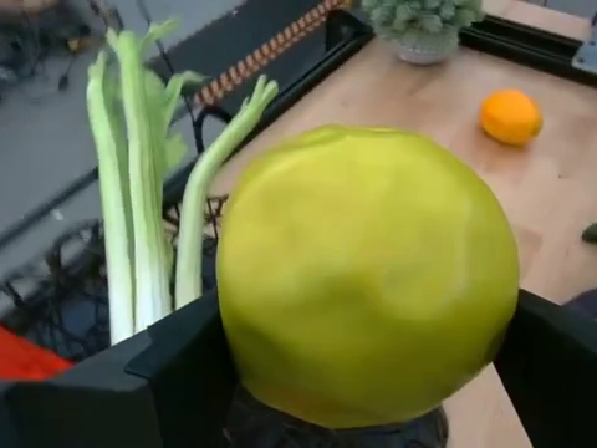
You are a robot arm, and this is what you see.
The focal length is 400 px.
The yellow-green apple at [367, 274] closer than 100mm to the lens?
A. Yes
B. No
A
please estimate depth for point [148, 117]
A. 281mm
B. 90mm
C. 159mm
A
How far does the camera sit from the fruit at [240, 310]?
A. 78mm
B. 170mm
A
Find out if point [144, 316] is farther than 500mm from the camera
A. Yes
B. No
B
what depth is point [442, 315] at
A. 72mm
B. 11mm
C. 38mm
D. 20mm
A
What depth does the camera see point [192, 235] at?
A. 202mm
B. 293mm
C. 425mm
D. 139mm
B
